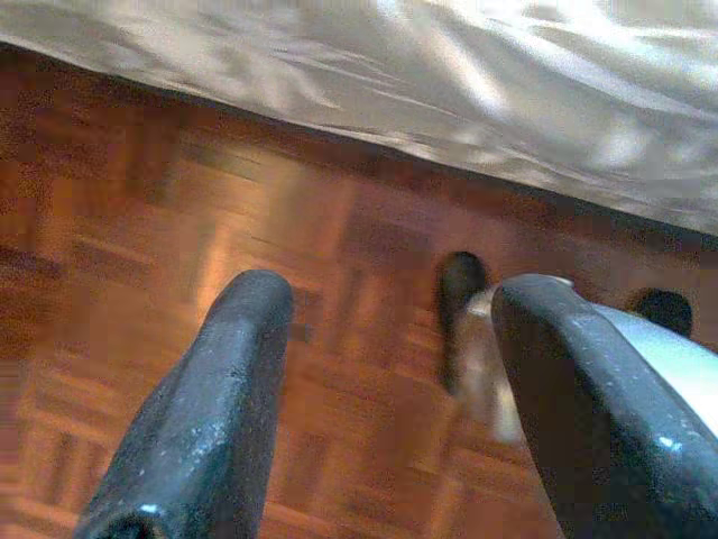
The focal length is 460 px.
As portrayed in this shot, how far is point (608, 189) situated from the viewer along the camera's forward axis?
0.372 m

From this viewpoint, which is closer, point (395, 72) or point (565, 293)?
point (565, 293)

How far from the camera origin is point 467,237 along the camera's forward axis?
2.054 feet

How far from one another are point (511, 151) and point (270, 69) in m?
0.191

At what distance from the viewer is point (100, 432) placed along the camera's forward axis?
700 millimetres

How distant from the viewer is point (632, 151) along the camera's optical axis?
0.300m

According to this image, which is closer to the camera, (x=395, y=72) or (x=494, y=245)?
(x=395, y=72)

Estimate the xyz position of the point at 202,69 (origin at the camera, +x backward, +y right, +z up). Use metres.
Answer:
(-0.350, -0.122, 0.156)

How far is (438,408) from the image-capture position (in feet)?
2.155

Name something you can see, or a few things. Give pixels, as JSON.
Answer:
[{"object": "wooden floor", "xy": [123, 225]}]

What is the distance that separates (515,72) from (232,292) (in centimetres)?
23.5

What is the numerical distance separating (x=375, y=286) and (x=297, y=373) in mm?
170

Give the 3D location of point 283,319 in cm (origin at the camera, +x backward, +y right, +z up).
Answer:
(-9.2, -1.5, -1.0)

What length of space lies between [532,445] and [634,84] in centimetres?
24.4

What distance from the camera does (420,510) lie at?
26.57 inches

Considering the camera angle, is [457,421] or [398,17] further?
[457,421]

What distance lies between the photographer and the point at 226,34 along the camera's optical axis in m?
0.300

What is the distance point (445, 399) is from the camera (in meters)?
0.656
